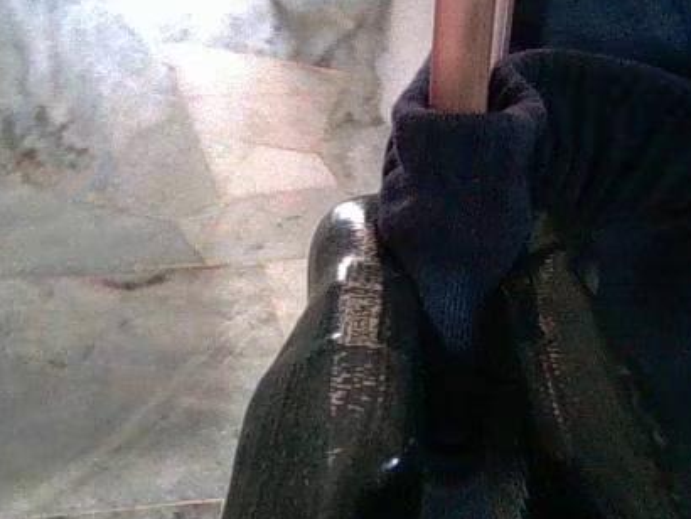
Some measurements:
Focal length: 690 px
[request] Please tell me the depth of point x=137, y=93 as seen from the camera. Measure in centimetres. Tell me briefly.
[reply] Point x=137, y=93 sits 116.0 cm from the camera.
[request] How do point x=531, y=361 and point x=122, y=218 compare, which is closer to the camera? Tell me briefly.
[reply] For point x=531, y=361 versus point x=122, y=218, closer to the camera is point x=531, y=361.
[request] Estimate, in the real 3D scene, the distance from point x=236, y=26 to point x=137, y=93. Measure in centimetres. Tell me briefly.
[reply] The distance from point x=236, y=26 to point x=137, y=93 is 24.2 cm.
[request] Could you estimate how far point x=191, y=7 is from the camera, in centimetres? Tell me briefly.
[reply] From the viewpoint of this photo, point x=191, y=7 is 129.6 cm away.
